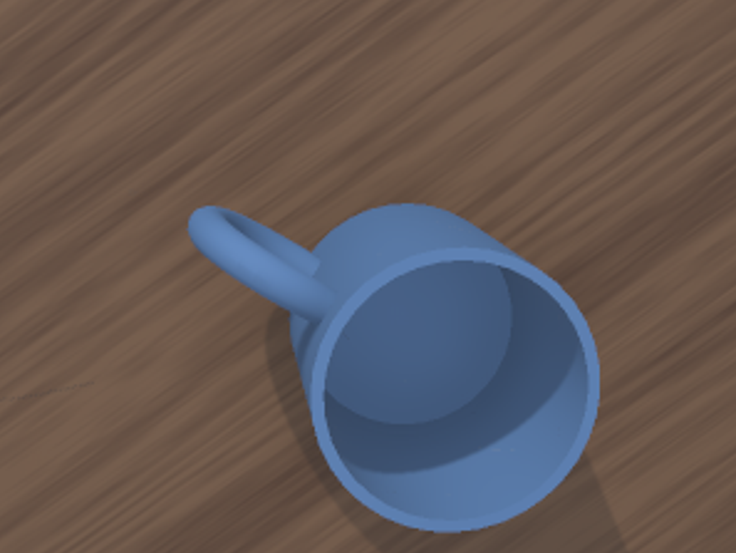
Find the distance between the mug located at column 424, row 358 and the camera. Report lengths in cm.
around 37.6 centimetres
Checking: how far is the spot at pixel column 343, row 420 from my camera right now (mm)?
around 354 millimetres
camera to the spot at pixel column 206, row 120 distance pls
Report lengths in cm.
around 36.1 centimetres
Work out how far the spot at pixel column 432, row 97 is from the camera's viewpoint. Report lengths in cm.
around 36.7 centimetres
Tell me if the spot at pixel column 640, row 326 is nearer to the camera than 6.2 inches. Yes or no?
no
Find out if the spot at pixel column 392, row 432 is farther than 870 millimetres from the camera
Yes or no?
no
